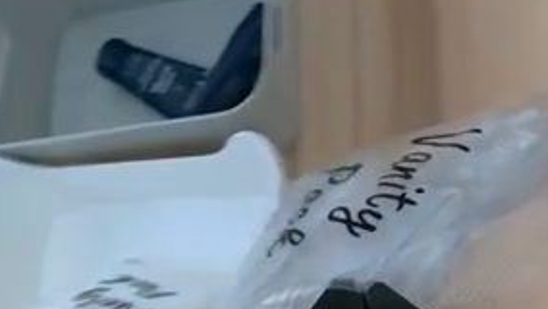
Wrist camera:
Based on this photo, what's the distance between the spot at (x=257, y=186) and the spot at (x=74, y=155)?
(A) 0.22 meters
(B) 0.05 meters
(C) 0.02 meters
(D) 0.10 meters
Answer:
(D)
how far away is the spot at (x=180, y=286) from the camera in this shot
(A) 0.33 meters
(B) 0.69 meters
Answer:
(A)
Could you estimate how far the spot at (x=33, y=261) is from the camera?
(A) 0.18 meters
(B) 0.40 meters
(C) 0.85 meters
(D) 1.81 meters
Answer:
(B)
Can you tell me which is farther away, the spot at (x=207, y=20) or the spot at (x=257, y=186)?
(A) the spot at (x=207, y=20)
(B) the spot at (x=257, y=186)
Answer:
(A)
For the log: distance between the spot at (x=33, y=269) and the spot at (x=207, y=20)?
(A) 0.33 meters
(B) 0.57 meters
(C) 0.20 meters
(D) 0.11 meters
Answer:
(C)
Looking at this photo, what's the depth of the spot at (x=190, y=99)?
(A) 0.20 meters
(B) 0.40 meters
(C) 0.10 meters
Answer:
(B)
